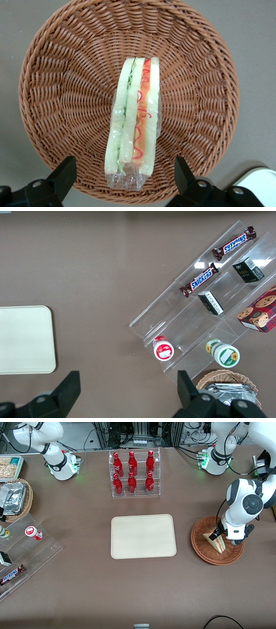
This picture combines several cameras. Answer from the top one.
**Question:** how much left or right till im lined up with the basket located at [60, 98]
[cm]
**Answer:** Left: 11.5 centimeters.

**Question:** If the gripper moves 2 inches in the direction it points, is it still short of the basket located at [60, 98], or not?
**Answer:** Yes.

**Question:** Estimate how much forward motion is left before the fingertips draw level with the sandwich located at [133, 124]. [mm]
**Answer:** 15 millimeters.

